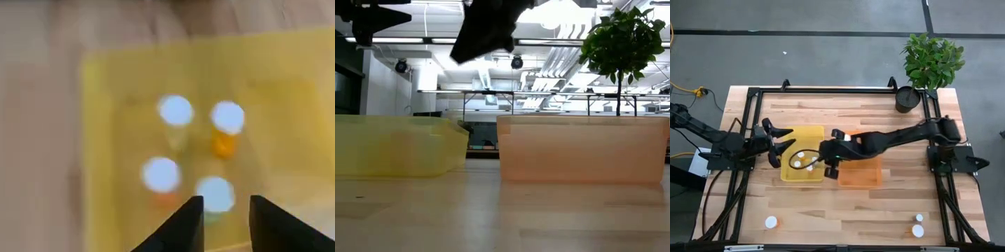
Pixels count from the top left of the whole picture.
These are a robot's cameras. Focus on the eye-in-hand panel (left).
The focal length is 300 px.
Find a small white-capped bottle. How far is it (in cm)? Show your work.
Position in the image: (215, 195)
Edges: (208, 176), (223, 213)
Apparent span = sqrt((223 - 208)^2 + (213 - 176)^2) = 40 px
Real span: about 2.9 cm
Depth = focal length * real span / apparent span = 300 * 2.9 / 40 = 21.8 cm
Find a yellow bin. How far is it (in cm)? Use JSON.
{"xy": [271, 128], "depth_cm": 31.0}
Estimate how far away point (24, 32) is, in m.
0.343
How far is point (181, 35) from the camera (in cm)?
35.4
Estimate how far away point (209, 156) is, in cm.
29.3
